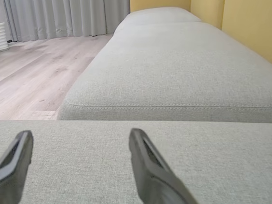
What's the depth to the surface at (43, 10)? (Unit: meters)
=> 3.452 m.
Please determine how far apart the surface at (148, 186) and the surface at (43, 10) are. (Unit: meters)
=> approx 3.907 m
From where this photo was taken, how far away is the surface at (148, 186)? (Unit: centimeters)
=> About 8.4 cm from the camera.
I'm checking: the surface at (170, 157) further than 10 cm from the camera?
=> Yes
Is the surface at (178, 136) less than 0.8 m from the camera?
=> Yes
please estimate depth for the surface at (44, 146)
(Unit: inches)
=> The depth is 11.7 in.
